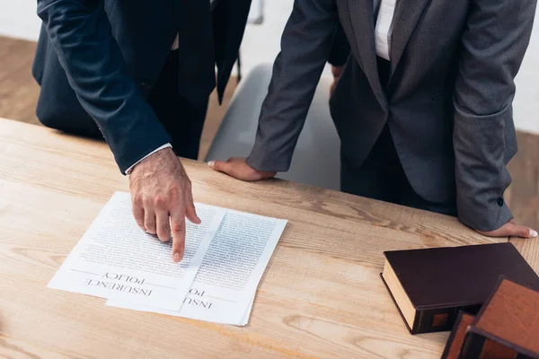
The z-distance from the camera to the chair backrest is 1.9m.
Along the camera's viewing axis, the point at column 497, row 104 is 1.4m out.
The distance from the point at column 154, row 251 to the chair backrest @ column 310, row 141 is 0.6m.
The segment joining the point at column 497, row 104 and the point at column 366, row 207 has a length of 0.3m.
